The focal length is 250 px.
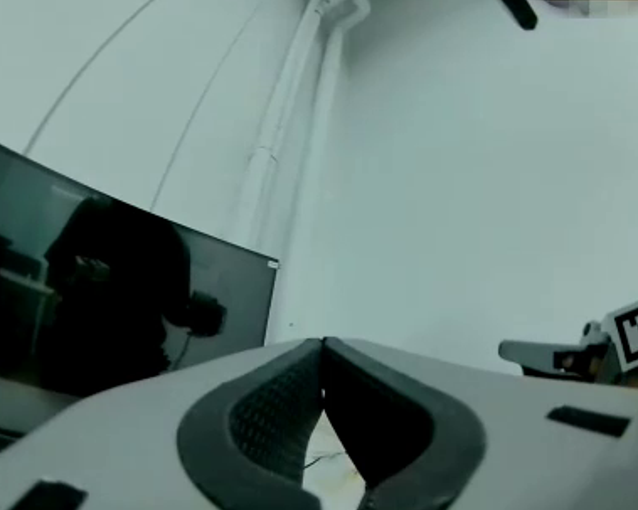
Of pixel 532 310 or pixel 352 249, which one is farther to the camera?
pixel 352 249

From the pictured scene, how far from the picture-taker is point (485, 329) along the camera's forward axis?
2.068 ft

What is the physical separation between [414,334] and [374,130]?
91.1 cm

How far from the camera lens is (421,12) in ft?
3.61

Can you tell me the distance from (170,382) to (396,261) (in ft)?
2.81

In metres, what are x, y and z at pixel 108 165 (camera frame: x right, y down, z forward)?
(-0.475, -0.186, 0.452)

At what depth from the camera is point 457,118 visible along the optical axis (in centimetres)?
83.2

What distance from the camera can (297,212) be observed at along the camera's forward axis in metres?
0.82

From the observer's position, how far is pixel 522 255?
23.87 inches

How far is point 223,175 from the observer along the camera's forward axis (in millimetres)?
683

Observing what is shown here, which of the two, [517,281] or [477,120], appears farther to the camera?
[477,120]

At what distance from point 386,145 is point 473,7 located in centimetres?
101.7

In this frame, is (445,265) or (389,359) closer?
(389,359)

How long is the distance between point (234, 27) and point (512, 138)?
1074 millimetres

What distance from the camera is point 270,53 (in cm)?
82.4

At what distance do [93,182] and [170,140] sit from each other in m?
0.22

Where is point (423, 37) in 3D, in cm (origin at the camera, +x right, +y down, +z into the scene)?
(58.3, -118.9, 104.1)

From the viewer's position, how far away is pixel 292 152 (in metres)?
0.89

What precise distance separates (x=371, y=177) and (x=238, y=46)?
2.429ft

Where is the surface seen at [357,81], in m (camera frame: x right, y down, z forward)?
(0.230, -1.028, 1.289)

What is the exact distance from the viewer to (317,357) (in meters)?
0.11

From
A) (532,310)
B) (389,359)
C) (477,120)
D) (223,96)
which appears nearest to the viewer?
(389,359)

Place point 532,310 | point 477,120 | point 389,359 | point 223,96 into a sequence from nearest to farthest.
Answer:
point 389,359 < point 532,310 < point 223,96 < point 477,120
